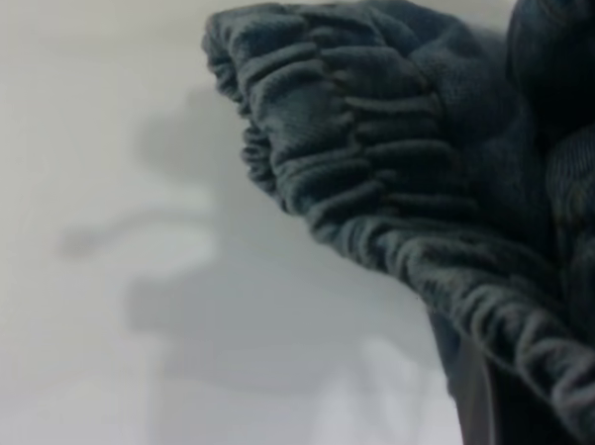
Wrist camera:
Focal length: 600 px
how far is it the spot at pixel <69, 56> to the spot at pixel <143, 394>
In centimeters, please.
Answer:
roughly 20.4 cm
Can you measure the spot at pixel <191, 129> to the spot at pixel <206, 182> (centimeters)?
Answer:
roughly 3.3 cm
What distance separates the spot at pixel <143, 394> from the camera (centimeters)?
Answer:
roughly 35.2 cm
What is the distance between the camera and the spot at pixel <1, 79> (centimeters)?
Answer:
roughly 36.0 cm
